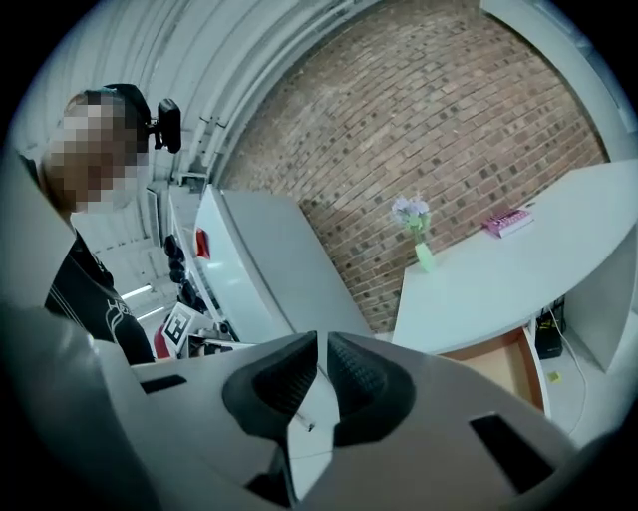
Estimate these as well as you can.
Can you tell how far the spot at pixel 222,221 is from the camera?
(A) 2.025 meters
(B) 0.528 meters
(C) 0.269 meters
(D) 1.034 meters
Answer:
B
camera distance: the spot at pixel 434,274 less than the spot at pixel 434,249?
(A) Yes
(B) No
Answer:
A
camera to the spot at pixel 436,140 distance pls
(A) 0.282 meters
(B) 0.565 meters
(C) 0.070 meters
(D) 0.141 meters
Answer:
B
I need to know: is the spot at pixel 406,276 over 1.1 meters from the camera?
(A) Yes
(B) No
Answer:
B
